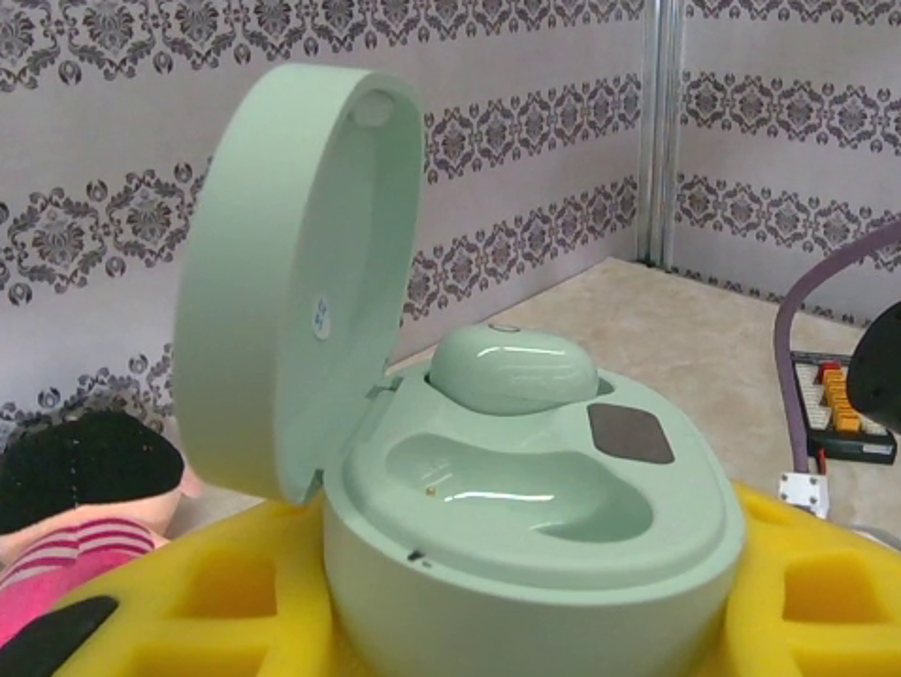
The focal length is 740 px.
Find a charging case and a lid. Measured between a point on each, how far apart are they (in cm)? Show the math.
Charging case: at (541, 557), depth ≈ 6.5 cm
Lid: at (257, 383), depth ≈ 6.5 cm
Gap in the image plane ≈ 2.9 cm
Depth gap = 6.5 - 6.5 = 0.0 cm
Distance = √(gap in the image plane² + depth gap²) = √(2.9² + 0.0²) = 2.9 cm
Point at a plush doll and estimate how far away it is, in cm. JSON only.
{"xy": [80, 496], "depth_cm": 44.6}
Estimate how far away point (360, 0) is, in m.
0.620
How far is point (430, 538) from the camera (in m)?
0.066
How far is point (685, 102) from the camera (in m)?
0.949
